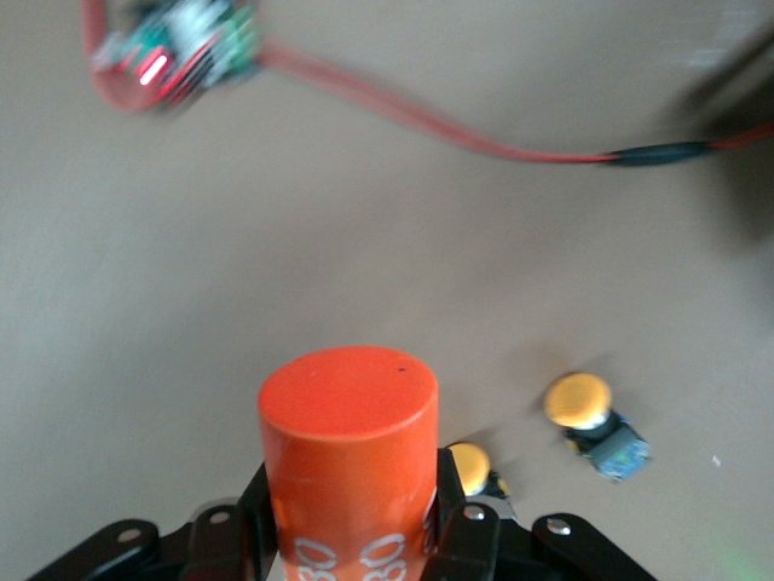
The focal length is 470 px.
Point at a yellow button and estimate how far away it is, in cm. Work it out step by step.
Position in the image: (578, 398)
Opposite edges: (544, 400), (611, 400)
Apparent size = 611 - 544 = 67 px
Real size ≈ 4.0 cm
Distance = focal length · real size / apparent size = 470 · 4.0 / 67 = 28.1 cm
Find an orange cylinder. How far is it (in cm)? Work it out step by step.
Position in the image: (347, 414)
Opposite edges: (265, 463), (435, 463)
Apparent size = 435 - 265 = 170 px
Real size ≈ 4.1 cm
Distance = focal length · real size / apparent size = 470 · 4.1 / 170 = 11.3 cm
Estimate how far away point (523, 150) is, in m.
0.250
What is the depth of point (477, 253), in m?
0.270
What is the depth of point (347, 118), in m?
0.232
